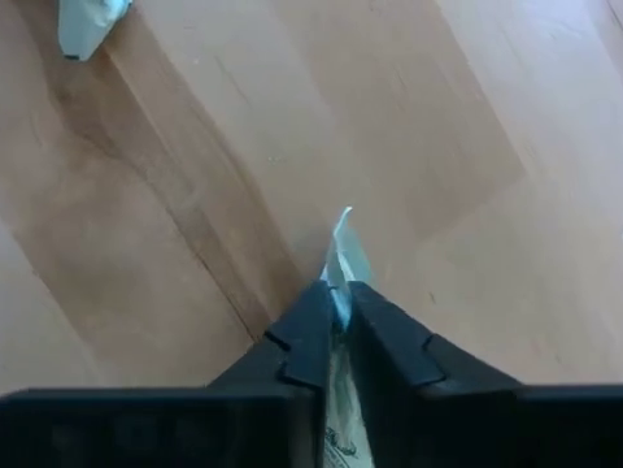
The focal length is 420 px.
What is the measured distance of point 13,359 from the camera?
0.105 metres

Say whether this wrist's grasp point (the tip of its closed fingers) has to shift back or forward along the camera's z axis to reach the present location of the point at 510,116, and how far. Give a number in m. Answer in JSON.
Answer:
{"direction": "forward", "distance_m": 0.019}

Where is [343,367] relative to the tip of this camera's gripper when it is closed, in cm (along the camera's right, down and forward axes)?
(-0.1, 1.7, 0.2)

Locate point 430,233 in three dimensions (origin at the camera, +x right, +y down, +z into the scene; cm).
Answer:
(3.5, 0.0, 12.4)

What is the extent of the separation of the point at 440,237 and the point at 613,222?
0.059 meters

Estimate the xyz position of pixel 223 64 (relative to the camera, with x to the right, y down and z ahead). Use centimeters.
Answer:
(-2.4, -4.6, 11.3)

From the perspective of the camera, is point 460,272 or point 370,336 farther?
point 460,272

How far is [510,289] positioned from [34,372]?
0.135m

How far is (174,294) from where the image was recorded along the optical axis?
112mm

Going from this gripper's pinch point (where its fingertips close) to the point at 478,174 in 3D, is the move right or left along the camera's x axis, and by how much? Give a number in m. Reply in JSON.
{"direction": "right", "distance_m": 0.041}

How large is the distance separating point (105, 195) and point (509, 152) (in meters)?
0.116

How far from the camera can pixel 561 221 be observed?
13.2 cm

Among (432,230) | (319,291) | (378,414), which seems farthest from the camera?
(432,230)

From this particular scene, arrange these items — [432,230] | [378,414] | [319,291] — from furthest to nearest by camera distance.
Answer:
1. [432,230]
2. [319,291]
3. [378,414]

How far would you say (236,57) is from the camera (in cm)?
11.4

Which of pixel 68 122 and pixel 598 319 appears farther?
pixel 598 319

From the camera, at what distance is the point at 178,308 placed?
0.112 m

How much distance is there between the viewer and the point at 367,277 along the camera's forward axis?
121mm

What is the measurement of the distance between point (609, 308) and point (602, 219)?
0.094 feet

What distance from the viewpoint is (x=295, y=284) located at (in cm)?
11.8

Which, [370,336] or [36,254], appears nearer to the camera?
[370,336]

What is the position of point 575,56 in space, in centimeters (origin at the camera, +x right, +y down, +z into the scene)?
(8.2, -5.5, 13.2)

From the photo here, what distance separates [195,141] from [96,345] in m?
0.059

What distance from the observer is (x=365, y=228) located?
121mm

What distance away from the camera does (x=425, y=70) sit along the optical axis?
0.404 ft

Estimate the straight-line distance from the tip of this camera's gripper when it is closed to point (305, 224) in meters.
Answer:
0.025
